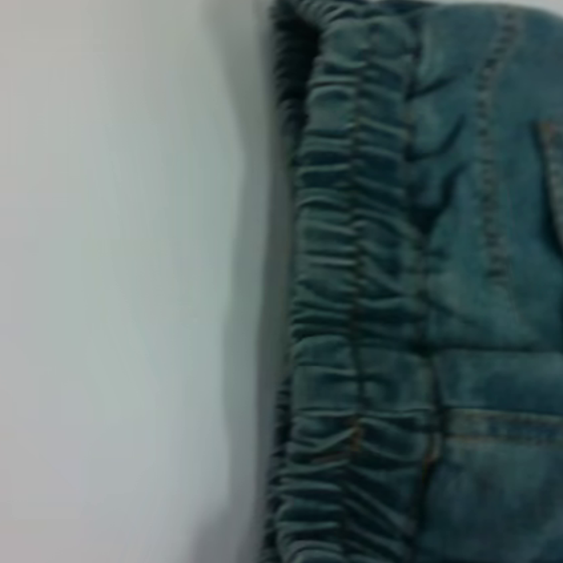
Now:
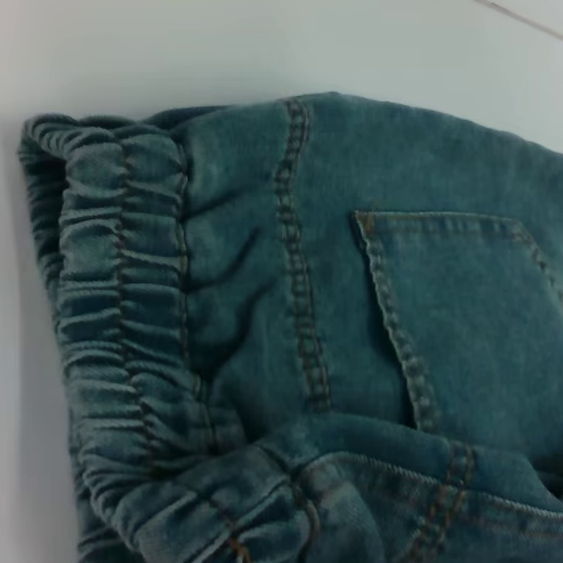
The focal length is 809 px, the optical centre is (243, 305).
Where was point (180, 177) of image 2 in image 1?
[409, 59]
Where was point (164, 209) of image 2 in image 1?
[394, 85]
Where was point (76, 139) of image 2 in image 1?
[335, 11]
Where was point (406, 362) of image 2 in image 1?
out of view
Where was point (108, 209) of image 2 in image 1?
[350, 78]
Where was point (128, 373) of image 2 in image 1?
[351, 218]
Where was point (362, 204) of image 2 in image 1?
[545, 115]
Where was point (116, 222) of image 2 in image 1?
[355, 91]
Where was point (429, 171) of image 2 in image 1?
out of view
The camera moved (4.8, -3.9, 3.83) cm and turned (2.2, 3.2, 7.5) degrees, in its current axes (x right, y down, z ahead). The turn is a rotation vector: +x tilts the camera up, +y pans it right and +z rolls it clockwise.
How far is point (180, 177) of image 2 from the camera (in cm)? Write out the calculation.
Match in image 1: (409, 59)
Lens distortion: small
Without the rotation = (409, 59) rotated by (-2.2, -3.2, -7.5) degrees = (330, 78)
Parallax in x = 330 - 180 = 150 px
Pixels from centre = 330 - 243 = 87 px
Depth = (focal length · move right - pixels from centre · move ahead) / parallax = (809 · 4.8 - 87 · 3.83) / 150 = (3883.2 - 333.21) / 150 = 3549.99 / 150 = 23.7 cm
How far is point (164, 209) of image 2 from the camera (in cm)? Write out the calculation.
Match in image 1: (394, 85)
Lens distortion: small
Without the rotation = (394, 85) rotated by (-2.2, -3.2, -7.5) degrees = (319, 105)
Parallax in x = 319 - 164 = 155 px
Pixels from centre = 319 - 243 = 76 px
Depth = (focal length · move right - pixels from centre · move ahead) / parallax = (809 · 4.8 - 76 · 3.83) / 155 = (3883.2 - 291.08) / 155 = 3592.12 / 155 = 23.2 cm
